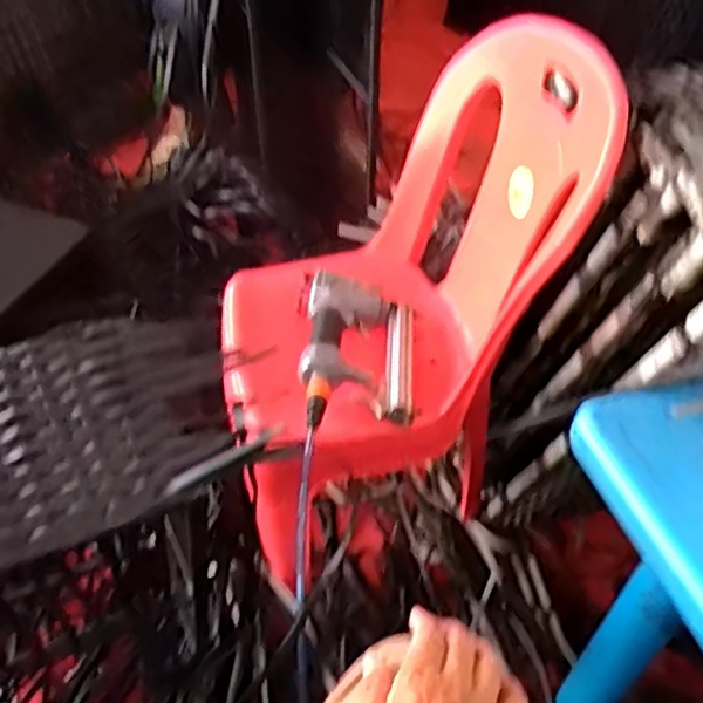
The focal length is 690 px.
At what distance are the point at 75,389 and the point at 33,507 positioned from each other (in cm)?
10.5

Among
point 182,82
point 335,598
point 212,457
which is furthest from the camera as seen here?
point 182,82

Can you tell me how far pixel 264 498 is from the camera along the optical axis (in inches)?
32.93

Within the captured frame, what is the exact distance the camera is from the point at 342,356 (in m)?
0.813

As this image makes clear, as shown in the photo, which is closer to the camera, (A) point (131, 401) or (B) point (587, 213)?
(A) point (131, 401)

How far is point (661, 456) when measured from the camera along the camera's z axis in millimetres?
594

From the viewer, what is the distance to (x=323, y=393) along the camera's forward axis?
791 mm

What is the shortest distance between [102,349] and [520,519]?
699 mm

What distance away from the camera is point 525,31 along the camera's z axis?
2.528ft

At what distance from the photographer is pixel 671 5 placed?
7.331 ft

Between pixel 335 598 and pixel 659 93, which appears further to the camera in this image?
pixel 335 598

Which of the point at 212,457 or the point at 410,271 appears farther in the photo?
the point at 410,271

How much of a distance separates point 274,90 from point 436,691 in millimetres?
1405

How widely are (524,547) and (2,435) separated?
781 millimetres

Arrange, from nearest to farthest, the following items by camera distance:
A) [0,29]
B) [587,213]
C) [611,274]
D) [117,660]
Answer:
[587,213] < [611,274] < [117,660] < [0,29]

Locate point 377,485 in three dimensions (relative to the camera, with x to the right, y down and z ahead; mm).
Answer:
(42, 214, 1107)

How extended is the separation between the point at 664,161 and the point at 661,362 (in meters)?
0.175

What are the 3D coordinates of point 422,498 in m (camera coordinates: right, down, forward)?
(0.115, 0.239, 1.130)

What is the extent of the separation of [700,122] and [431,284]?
40.2 cm

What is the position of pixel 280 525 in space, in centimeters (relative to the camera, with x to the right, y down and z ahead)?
(-8.8, 21.6, 86.2)

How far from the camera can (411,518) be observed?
1091 millimetres

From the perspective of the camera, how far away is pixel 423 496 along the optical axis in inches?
44.68

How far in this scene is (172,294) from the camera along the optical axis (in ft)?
5.013
